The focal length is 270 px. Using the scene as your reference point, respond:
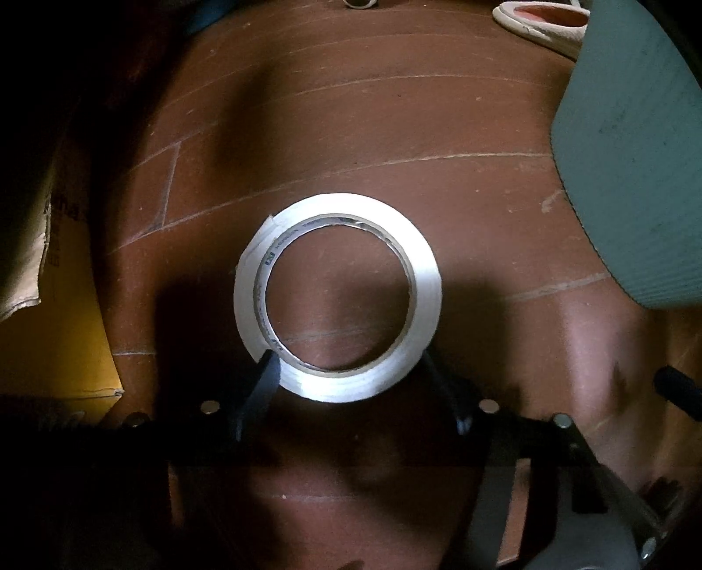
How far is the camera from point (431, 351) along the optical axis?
0.364 feet

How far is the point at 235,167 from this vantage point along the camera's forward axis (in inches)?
6.30

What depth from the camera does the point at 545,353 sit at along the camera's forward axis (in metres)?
0.11

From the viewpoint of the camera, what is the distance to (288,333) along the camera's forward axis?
13.1cm

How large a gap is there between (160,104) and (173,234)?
0.21 m

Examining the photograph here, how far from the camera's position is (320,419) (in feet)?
0.40

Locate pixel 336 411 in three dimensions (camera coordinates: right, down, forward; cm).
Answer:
(-0.7, 6.2, 12.2)

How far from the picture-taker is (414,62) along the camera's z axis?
0.17 meters

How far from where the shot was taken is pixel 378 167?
146 mm

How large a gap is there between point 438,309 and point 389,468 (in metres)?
0.08

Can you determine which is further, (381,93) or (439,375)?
(381,93)

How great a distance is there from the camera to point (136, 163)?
186mm

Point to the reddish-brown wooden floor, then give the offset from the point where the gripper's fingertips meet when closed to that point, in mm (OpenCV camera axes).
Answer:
[373, 131], offset (15, -132, 22)

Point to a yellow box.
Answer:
[48,307]

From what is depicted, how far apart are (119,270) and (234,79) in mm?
205

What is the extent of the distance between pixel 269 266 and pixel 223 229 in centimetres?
4.4

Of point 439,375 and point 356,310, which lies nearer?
point 439,375

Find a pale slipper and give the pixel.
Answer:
(544, 22)

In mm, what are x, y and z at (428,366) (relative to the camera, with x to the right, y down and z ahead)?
(32, 33, 104)

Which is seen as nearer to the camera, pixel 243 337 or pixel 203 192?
pixel 243 337
